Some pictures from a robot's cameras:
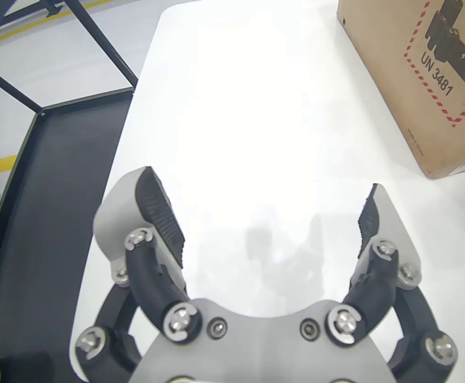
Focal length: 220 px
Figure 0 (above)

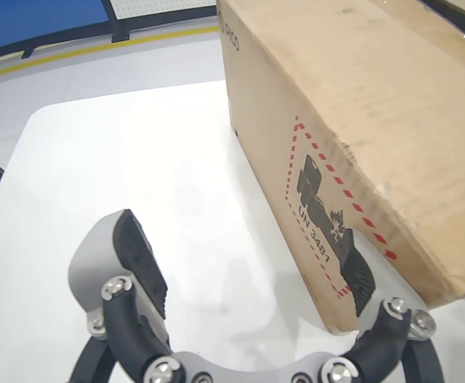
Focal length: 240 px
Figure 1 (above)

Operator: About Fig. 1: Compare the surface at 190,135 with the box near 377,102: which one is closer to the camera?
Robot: The box near 377,102.
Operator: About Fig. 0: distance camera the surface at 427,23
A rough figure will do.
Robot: 15 centimeters.
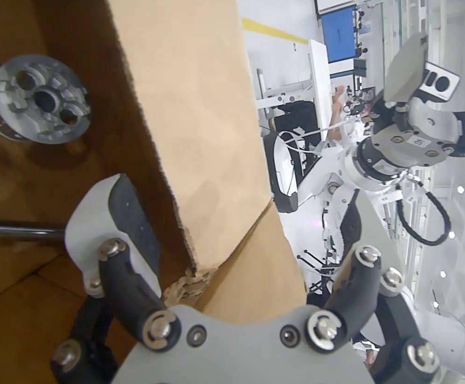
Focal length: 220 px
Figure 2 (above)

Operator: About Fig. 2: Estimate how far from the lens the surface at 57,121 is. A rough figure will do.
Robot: 15 centimeters.
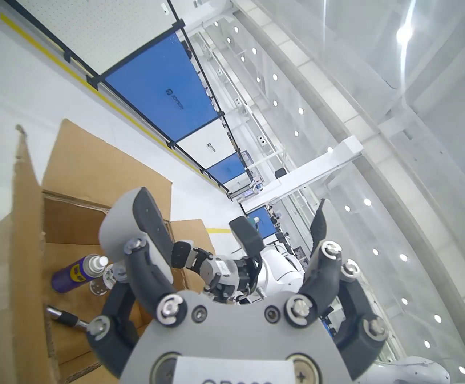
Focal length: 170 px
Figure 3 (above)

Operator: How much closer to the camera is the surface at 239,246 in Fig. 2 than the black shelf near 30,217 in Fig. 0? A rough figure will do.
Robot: 43 centimeters.
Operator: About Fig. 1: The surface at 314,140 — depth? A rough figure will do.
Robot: 12 centimeters.
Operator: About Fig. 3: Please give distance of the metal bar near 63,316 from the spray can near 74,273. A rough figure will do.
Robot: 7 centimeters.
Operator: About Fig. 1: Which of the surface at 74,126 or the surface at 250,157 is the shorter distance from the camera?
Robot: The surface at 250,157.
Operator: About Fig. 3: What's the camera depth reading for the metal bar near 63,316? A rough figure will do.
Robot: 27 centimeters.
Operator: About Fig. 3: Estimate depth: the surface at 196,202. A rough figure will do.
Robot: 310 centimeters.
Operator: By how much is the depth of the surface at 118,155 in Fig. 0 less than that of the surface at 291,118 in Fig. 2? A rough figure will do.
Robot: 192 centimeters.
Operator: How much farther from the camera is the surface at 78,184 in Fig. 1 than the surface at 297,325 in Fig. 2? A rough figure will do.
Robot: 26 centimeters.
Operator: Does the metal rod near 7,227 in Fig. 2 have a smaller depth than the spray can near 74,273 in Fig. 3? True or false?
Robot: True.
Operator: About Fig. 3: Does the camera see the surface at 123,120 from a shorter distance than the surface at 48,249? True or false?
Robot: False.
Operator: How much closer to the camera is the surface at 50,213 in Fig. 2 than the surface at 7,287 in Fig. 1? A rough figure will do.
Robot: 6 centimeters.
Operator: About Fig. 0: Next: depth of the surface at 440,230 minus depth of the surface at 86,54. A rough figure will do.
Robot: -135 centimeters.
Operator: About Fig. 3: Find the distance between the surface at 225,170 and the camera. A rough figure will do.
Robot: 480 centimeters.
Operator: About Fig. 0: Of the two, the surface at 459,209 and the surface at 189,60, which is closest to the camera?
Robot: The surface at 459,209.
